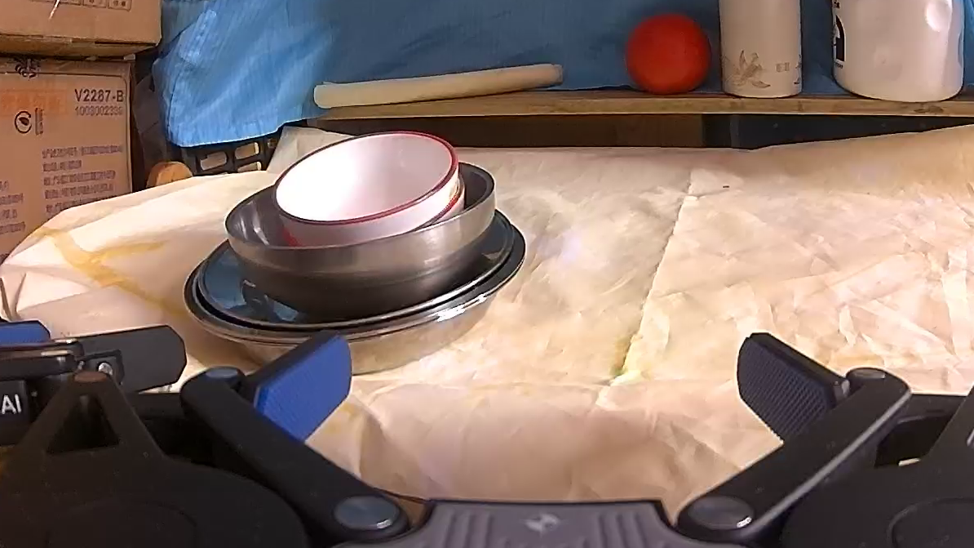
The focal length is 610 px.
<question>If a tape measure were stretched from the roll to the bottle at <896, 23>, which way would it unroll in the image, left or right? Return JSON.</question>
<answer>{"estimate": "right"}</answer>
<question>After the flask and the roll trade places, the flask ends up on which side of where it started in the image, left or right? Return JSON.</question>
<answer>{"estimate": "left"}</answer>
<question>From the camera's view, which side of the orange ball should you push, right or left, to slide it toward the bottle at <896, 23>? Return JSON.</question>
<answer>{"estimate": "left"}</answer>
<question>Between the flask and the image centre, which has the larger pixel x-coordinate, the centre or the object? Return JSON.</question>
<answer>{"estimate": "the object"}</answer>
